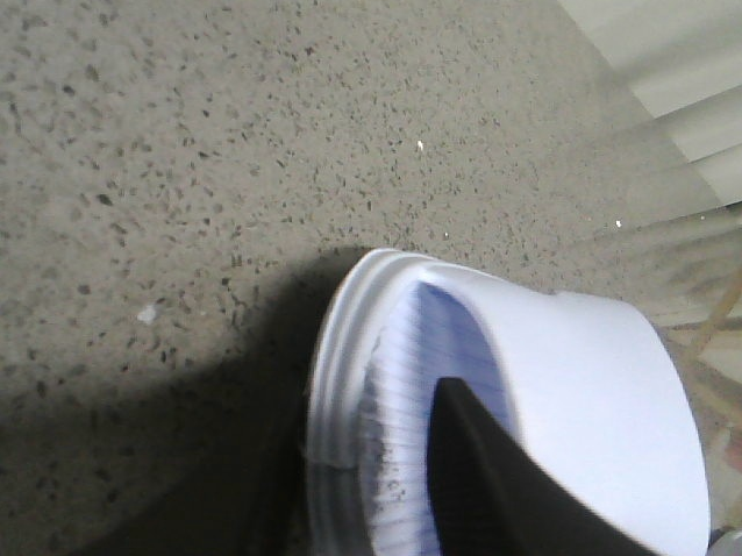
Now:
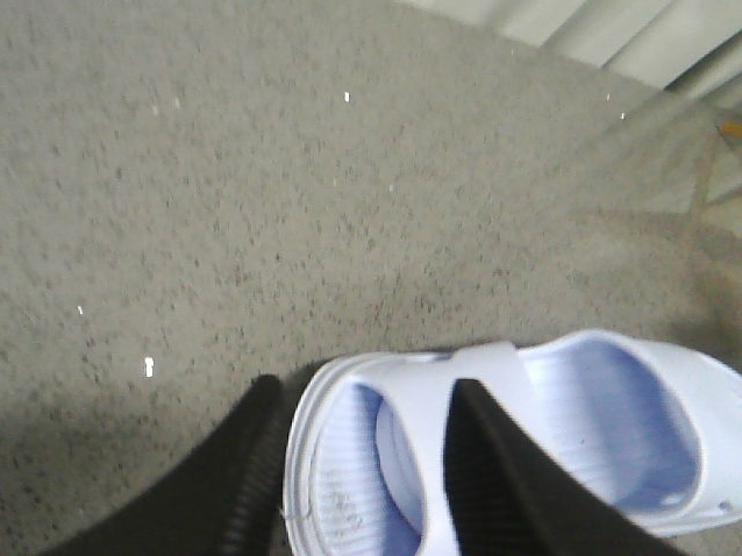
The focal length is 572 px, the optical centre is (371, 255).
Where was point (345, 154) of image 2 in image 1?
[511, 150]
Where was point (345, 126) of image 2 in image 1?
[514, 118]
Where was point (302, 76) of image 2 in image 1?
[488, 41]
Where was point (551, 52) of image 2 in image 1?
[660, 128]
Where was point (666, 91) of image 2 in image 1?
[727, 209]
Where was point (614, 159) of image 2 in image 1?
[691, 261]
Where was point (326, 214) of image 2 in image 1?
[488, 212]
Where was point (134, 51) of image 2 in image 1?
out of view
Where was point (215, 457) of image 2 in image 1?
on the gripper
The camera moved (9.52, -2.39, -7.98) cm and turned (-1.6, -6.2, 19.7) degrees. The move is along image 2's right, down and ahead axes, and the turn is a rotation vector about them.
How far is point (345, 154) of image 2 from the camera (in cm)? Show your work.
Match in image 1: (511, 150)
Lens distortion: small
Without the rotation = (511, 150) rotated by (1.6, 6.2, -19.7) degrees = (530, 77)
Disparity in x = 530 - 345 = 185 px
Pixels from centre = 530 - 371 = 159 px
Depth = (focal length * move right - pixels from centre * move ahead) / disparity = (572 * 9.52 - 159 * (-7.98)) / 185 = (5445.44 - (-1268.82)) / 185 = 6714.26 / 185 = 36.3 cm
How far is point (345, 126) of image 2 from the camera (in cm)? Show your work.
Match in image 1: (514, 118)
Lens distortion: small
Without the rotation = (514, 118) rotated by (1.6, 6.2, -19.7) degrees = (522, 44)
Disparity in x = 522 - 345 = 177 px
Pixels from centre = 522 - 371 = 151 px
Depth = (focal length * move right - pixels from centre * move ahead) / disparity = (572 * 9.52 - 151 * (-7.98)) / 177 = (5445.44 - (-1204.98)) / 177 = 6650.42 / 177 = 37.6 cm
